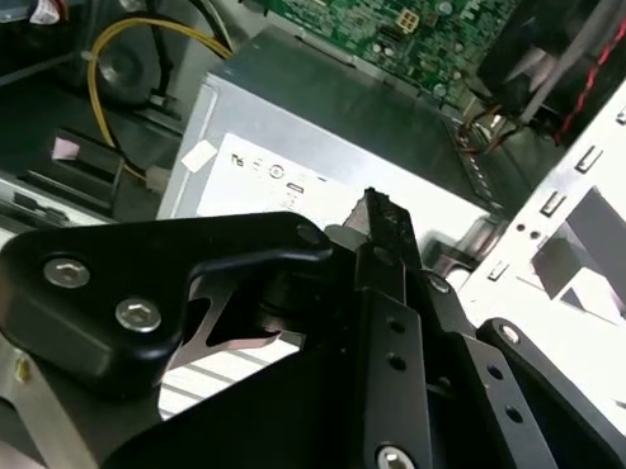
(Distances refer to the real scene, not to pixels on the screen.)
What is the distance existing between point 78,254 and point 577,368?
493mm

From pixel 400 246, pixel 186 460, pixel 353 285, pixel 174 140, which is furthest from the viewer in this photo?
pixel 174 140

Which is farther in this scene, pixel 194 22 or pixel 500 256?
pixel 194 22

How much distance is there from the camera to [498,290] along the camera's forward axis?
0.731 ft

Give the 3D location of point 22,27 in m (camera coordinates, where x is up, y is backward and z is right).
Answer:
(0.109, -0.276, -0.153)

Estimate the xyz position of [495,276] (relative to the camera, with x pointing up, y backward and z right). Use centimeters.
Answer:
(-1.9, -22.0, 8.2)

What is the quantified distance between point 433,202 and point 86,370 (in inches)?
6.79

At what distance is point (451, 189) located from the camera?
22.0 centimetres

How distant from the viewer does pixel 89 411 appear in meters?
0.072

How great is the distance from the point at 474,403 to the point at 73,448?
6.3 cm

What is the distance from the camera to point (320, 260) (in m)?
0.114

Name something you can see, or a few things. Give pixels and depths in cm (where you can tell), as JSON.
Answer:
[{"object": "green motherboard", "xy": [446, 6], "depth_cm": 30.0}, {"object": "yellow cable", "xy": [93, 77]}, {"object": "pale label", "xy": [271, 170], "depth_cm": 21.9}, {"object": "grey power supply", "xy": [320, 107], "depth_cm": 23.2}]

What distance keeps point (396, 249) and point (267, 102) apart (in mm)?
98

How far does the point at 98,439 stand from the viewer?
0.225ft

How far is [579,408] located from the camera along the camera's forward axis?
0.313 ft

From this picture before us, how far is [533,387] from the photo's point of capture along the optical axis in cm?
10.3

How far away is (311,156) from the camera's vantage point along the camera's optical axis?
214mm

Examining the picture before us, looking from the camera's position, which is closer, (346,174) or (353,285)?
(353,285)
